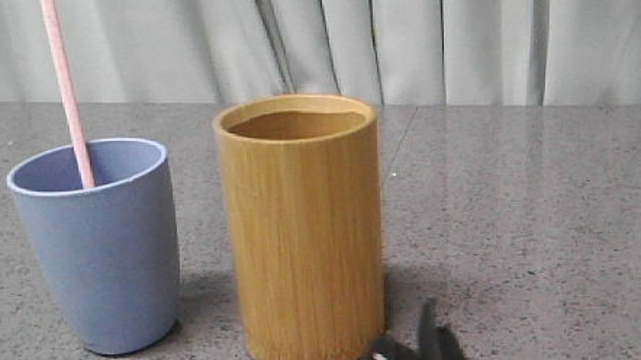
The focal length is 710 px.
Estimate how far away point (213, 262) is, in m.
0.49
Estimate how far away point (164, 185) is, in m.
0.39
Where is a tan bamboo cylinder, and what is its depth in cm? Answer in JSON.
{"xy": [296, 153], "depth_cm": 32.7}
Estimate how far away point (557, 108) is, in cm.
77.1
